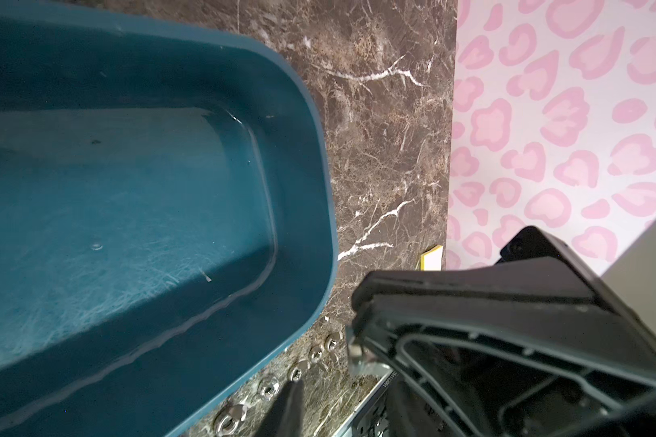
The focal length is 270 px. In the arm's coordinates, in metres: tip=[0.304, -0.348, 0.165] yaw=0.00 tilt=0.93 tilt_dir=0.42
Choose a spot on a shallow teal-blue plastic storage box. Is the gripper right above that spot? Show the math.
Shallow teal-blue plastic storage box: pixel (151, 227)
Spot straight below the gripper: (182, 302)
Gap right in the image ~ -0.015 m
Gap up in the image ~ 0.049 m
Image right, in the arm's axes = (cos(yaw), sin(yaw)) = (cos(0.00), sin(0.00)) = (1.000, 0.000)
Image up, in the arm's axes = (-sin(yaw), cos(yaw)) = (0.000, 1.000)
Move = gap right * image right + gap up * image up = -0.015 * (1.000, 0.000) + 0.049 * (0.000, 1.000) = (-0.015, 0.049) m
Target = tip + move = (0.304, -0.348) + (-0.015, 0.049) = (0.289, -0.299) m
Length of the move = sqrt((-0.015)**2 + 0.049**2) = 0.051 m
Lined up (within 0.02 m)? 0.051 >= 0.02, so no
